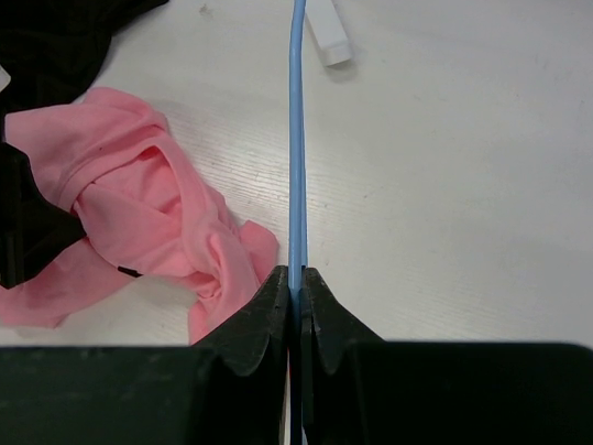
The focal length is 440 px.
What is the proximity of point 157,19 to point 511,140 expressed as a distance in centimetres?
38.7

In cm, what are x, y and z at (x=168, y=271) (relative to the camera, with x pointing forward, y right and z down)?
(33.1, -9.7, 3.7)

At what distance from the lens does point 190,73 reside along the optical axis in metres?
0.447

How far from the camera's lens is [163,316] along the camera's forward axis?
0.381 metres

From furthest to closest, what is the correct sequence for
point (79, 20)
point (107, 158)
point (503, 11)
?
point (79, 20) → point (503, 11) → point (107, 158)

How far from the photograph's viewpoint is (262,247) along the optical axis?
0.371 m

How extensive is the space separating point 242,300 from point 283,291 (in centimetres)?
22.3

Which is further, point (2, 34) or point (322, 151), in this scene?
point (2, 34)

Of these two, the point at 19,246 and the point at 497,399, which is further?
the point at 19,246

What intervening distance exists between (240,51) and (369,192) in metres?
0.203

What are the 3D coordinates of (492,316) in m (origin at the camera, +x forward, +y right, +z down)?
(0.352, 0.159, 0.076)

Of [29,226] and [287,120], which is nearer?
[29,226]

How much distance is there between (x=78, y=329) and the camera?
1.266 ft

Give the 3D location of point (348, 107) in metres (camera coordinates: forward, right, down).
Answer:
(0.417, 0.050, -0.111)

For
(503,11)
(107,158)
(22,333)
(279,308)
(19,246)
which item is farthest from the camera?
(503,11)

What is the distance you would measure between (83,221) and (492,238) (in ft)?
1.120

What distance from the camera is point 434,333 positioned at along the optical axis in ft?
1.161

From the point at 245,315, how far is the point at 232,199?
0.312 m

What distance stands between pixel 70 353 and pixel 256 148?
39.1 centimetres

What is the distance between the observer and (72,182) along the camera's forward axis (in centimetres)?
35.4

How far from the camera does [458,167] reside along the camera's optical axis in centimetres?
38.9

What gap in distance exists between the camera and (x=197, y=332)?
1.183 ft

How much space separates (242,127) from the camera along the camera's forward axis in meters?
0.423
